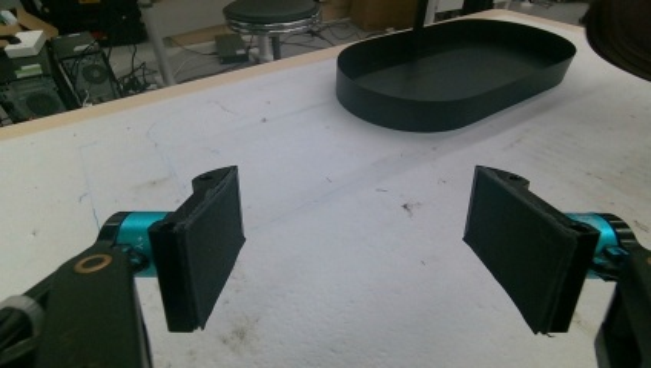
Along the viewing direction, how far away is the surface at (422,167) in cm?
about 25.2 cm
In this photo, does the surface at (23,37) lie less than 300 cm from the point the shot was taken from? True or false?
true
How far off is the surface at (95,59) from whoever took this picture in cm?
about 126.7 cm
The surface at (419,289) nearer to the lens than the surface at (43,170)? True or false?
true
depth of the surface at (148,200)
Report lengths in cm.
about 22.4 cm
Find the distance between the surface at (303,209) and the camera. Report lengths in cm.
about 21.8 cm
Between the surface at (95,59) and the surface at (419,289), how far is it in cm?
about 153.1 cm
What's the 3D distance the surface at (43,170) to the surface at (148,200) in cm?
about 9.6 cm
